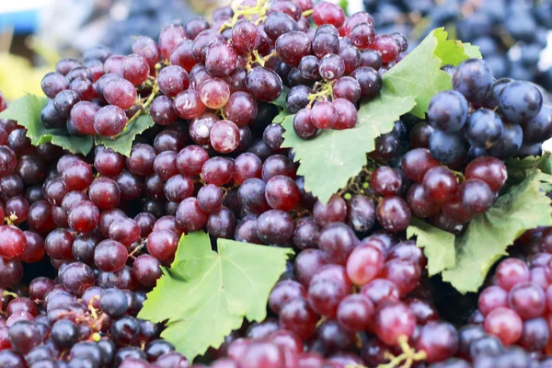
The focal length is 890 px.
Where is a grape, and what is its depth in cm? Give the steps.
Pixel: (394, 323)
Edges: (380, 339), (407, 307)
Size in pixels = sqrt((407 - 380)**2 + (339 - 307)**2) = 42 px
Real size ~ 1.9 cm
Distance = focal length * real size / size in pixels = 890 * 1.9 / 42 = 40.3 cm
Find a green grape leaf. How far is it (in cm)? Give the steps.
Pixel: (212, 290)
Edges: (153, 321), (291, 249)
Size in pixels = sqrt((291 - 153)**2 + (321 - 249)**2) = 156 px
Real size ~ 8.3 cm
Distance = focal length * real size / size in pixels = 890 * 8.3 / 156 = 47.4 cm
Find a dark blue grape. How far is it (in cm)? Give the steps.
Pixel: (520, 101)
Edges: (500, 111), (540, 92)
Size in pixels = sqrt((540 - 500)**2 + (111 - 92)**2) = 44 px
Real size ~ 2.3 cm
Distance = focal length * real size / size in pixels = 890 * 2.3 / 44 = 46.5 cm
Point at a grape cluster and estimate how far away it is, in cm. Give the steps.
Pixel: (487, 116)
Edges: (427, 115), (551, 118)
Size in pixels = sqrt((551 - 427)**2 + (118 - 115)**2) = 124 px
Real size ~ 6.5 cm
Distance = focal length * real size / size in pixels = 890 * 6.5 / 124 = 46.7 cm
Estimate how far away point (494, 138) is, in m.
0.457
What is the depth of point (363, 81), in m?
0.507
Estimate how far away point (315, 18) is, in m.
0.582
